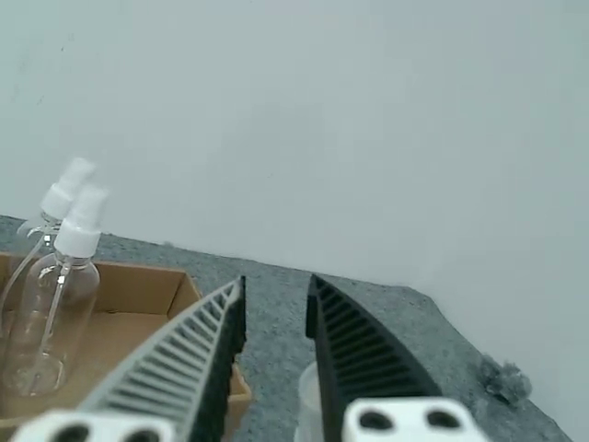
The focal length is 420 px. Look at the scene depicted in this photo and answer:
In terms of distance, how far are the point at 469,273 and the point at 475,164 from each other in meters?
0.217

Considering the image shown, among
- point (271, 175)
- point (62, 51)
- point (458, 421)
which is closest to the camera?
point (458, 421)

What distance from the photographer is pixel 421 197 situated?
32.45 inches

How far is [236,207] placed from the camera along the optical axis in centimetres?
68.2

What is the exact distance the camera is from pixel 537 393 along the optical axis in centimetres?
69.1

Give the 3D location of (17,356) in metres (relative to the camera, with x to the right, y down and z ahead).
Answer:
(-0.218, 0.109, 0.337)

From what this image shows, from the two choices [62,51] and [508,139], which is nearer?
[62,51]

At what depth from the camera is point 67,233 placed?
1.024ft

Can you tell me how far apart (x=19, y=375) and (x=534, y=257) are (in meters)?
0.770

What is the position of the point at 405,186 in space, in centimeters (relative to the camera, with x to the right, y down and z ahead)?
(22.0, -6.4, 79.2)

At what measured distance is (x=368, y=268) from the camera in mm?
879

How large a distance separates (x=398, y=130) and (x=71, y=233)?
0.556 metres

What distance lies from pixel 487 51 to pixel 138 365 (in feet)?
2.439

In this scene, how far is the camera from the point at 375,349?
98 mm

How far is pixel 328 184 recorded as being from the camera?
0.724 metres

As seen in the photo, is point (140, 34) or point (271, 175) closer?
point (140, 34)

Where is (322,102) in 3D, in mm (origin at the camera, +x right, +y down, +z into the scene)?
(51, -176, 631)

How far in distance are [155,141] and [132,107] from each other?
0.055 metres

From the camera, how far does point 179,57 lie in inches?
20.40

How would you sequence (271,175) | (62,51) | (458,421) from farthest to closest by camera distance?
(271,175), (62,51), (458,421)

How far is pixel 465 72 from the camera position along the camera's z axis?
68.6 centimetres

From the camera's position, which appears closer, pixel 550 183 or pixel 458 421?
pixel 458 421

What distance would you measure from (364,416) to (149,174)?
56.7 cm
